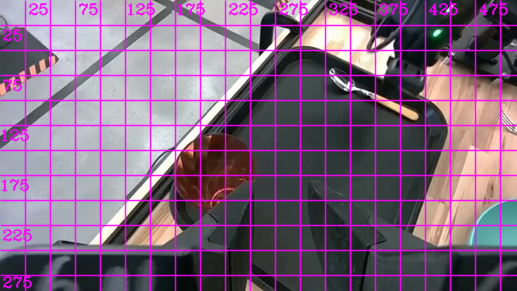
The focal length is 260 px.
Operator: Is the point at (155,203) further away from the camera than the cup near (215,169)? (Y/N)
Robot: Y.
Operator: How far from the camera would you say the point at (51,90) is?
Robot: Depth: 162.0 cm.
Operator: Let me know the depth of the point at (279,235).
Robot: About 40.5 cm from the camera.
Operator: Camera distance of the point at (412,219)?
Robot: 40.3 cm or so.
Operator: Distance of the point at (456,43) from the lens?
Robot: That's 59.0 cm.
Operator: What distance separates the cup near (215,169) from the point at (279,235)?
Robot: 15.2 cm
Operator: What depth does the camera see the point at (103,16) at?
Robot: Looks like 195.8 cm.
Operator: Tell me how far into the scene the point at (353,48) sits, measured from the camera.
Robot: Its depth is about 60.5 cm.
